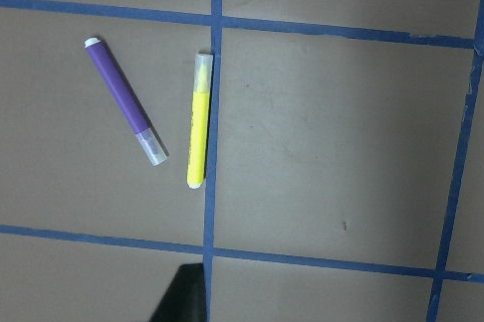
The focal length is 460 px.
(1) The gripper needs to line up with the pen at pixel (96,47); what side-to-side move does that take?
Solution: left 0.209 m
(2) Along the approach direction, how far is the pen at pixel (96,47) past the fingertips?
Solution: ~0.274 m
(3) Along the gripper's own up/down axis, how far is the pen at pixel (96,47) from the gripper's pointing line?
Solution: up 0.081 m
